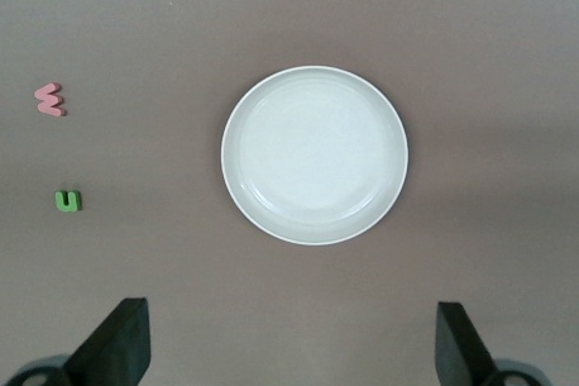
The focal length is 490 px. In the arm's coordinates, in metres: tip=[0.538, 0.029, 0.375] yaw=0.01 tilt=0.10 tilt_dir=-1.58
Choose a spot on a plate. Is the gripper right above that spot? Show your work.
Plate: pixel (314, 139)
Spot straight below the gripper: (316, 117)
Gap right in the picture ≈ -0.002 m
Gap up in the picture ≈ -0.026 m
Picture right, in the arm's axes = (cos(yaw), sin(yaw)) = (cos(0.01), sin(0.01)) = (1.000, 0.010)
Picture up, in the arm's axes = (-sin(yaw), cos(yaw)) = (-0.010, 1.000)
Move = gap right · picture right + gap up · picture up = -0.002 · (1.000, 0.010) + (-0.026) · (-0.010, 1.000) = (-0.002, -0.026) m
New position = tip + move = (0.538, 0.029) + (-0.002, -0.026) = (0.536, 0.003) m
Distance to move = √((-0.002)² + (-0.026)²) = 0.026 m
Lined up (within 0.02 m)? 0.026 ≥ 0.02, so no
